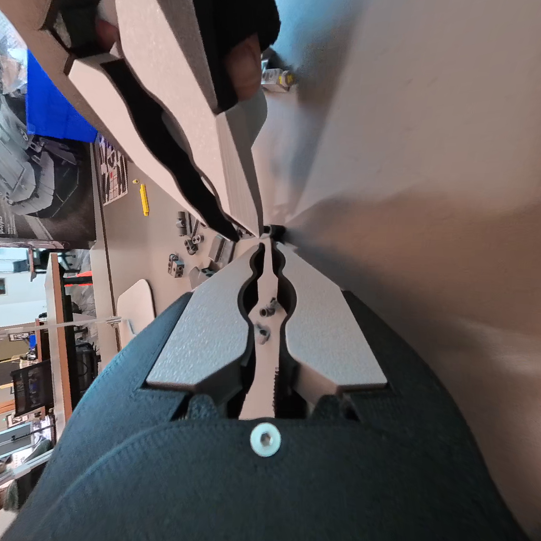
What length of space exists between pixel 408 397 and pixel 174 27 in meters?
0.12

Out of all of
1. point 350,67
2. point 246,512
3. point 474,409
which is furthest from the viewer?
point 350,67

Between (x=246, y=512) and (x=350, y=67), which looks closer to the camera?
(x=246, y=512)

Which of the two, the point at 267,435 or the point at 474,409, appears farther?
the point at 474,409

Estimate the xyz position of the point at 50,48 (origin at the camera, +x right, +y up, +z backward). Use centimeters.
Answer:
(-8.9, 9.0, -9.8)

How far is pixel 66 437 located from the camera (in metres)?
0.05

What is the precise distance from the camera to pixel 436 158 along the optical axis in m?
0.10

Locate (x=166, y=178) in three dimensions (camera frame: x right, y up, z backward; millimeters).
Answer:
(-52, 46, -121)

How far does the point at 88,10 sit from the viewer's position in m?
0.09

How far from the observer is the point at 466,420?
9.8 centimetres

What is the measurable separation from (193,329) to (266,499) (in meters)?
0.05

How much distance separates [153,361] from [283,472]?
0.04 metres

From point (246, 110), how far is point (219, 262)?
0.392 ft

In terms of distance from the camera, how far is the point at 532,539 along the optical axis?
0.282 ft

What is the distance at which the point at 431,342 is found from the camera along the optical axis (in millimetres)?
105

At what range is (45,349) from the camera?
9.975ft

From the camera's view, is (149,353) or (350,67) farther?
(350,67)

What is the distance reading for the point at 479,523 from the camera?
4.0 centimetres

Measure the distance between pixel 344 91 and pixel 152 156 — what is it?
4.05 inches

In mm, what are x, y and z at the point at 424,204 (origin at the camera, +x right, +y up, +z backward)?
(66, 28, -105)

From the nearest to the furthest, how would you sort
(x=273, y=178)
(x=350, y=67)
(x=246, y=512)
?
(x=246, y=512) < (x=350, y=67) < (x=273, y=178)

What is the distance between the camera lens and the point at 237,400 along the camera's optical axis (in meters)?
0.20

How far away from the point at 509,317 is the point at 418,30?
0.398 ft
